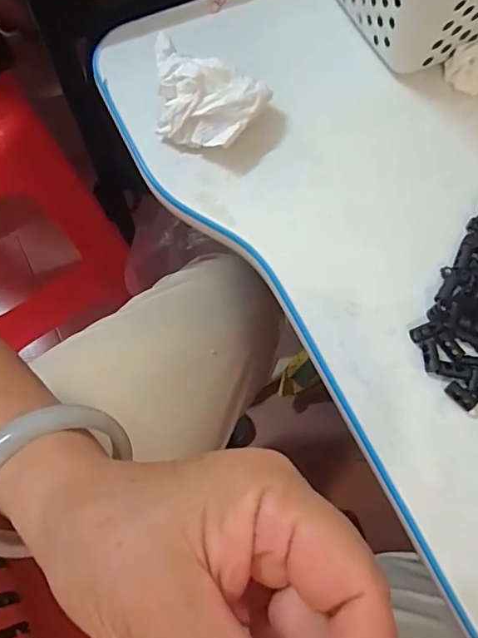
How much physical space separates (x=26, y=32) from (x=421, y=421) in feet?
4.50

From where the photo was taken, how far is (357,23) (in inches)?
14.68

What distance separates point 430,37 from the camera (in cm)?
33.8

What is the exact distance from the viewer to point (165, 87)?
337 millimetres

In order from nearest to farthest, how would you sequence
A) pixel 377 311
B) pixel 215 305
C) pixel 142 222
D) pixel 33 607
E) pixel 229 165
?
pixel 33 607 → pixel 377 311 → pixel 229 165 → pixel 215 305 → pixel 142 222

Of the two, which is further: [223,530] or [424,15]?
[424,15]

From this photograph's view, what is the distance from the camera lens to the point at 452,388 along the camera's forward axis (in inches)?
11.31

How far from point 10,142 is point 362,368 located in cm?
49.3

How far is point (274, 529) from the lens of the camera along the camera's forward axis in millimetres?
132

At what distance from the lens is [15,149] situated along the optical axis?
576mm

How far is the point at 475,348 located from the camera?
294 millimetres

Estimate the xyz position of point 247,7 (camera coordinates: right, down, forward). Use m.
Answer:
(0.007, -0.238, 0.392)

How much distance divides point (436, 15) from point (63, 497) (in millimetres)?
350

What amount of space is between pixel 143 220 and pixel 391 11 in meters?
0.58

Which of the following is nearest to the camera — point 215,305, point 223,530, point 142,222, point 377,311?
point 223,530

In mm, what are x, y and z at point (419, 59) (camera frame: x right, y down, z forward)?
(126, -180, 353)

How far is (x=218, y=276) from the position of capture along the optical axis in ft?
1.52

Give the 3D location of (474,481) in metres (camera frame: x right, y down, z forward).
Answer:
(0.132, 0.091, 0.272)

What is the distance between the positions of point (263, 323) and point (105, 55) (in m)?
0.24

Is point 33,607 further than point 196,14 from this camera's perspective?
No

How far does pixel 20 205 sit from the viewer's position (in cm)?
103.6

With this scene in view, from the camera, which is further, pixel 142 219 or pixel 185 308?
pixel 142 219

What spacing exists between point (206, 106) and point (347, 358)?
184 mm
